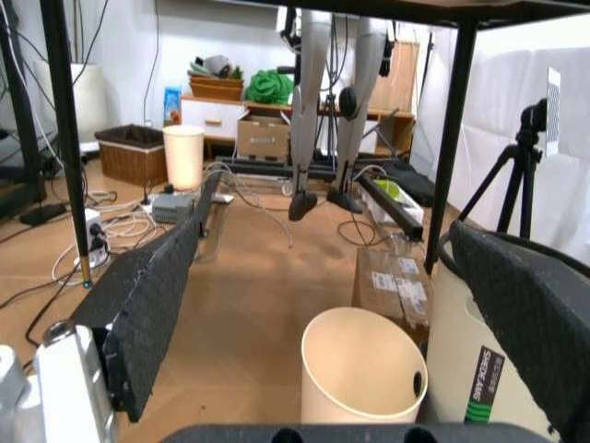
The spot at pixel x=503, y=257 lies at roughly 9.0 cm from the camera.
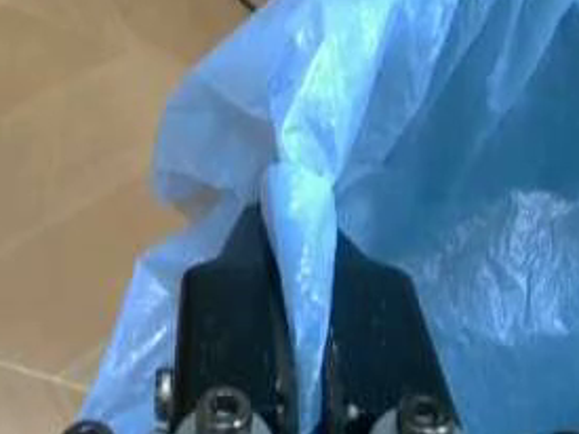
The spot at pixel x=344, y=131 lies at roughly 12.0 cm from the camera.
